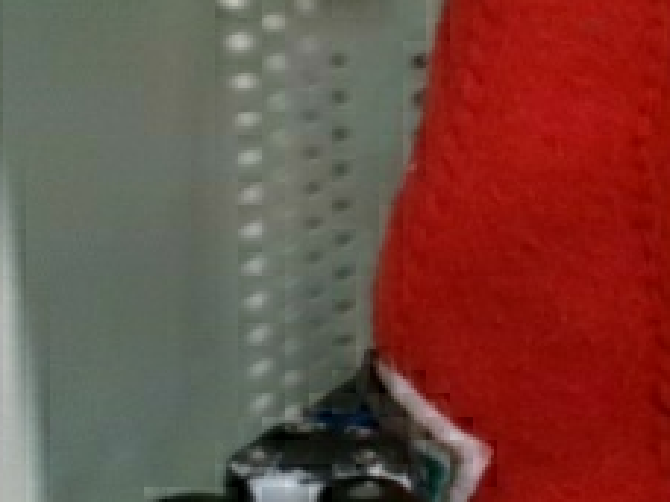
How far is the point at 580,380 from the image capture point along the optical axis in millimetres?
141

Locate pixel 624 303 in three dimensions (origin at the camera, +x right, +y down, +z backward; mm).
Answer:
(45, 8, -140)

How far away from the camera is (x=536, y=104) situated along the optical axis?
0.14 metres

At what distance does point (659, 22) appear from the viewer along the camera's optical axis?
0.455ft

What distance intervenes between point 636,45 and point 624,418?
5.8 cm

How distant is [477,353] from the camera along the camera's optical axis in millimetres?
143

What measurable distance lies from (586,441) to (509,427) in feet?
0.04

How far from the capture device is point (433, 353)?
14.4 cm

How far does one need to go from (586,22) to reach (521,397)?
0.194 ft

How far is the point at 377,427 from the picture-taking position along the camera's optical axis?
0.14 meters

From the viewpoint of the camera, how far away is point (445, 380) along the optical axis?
14.4 centimetres

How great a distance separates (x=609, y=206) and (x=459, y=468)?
0.05 meters

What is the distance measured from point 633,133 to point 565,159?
1.1 centimetres

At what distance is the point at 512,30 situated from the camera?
0.459 feet

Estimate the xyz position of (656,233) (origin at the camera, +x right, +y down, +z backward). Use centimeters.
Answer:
(5.0, -0.3, -13.9)

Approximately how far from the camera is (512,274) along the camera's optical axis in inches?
5.52

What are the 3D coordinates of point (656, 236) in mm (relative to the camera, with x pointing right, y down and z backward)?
(50, -2, -139)
